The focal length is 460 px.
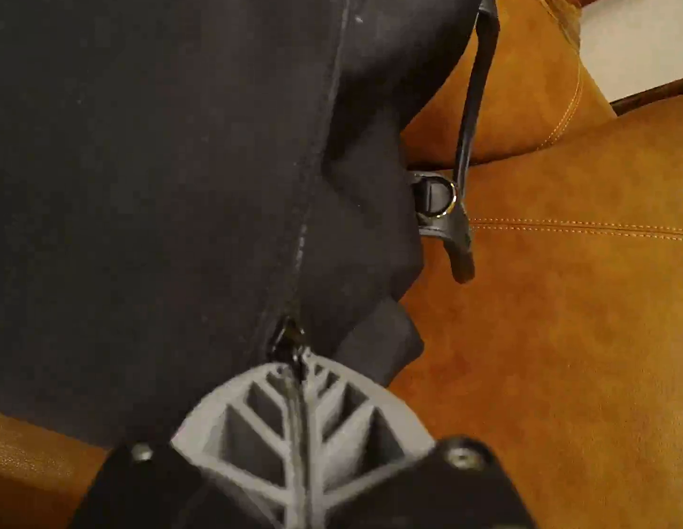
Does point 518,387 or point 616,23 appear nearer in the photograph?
point 518,387

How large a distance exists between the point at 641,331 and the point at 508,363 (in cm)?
11.6

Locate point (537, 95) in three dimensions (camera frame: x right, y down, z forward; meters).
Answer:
(0.236, -0.200, 0.537)

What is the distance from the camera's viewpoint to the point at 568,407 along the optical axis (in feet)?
1.266

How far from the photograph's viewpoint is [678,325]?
15.01 inches

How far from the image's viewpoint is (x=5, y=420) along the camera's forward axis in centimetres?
28.3

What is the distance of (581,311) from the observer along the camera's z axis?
41.7cm

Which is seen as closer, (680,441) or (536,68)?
(680,441)

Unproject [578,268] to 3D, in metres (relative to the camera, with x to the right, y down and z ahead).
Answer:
(0.226, 0.005, 0.437)

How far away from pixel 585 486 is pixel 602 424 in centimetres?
5.2

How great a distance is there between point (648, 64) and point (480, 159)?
1755 millimetres

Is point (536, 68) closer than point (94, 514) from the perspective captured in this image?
No

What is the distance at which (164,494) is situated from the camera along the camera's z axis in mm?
67

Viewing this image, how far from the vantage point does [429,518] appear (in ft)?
0.211

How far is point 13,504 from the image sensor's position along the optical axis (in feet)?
0.929

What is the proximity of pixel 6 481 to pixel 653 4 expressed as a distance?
8.585 feet

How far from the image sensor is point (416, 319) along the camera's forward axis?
480mm
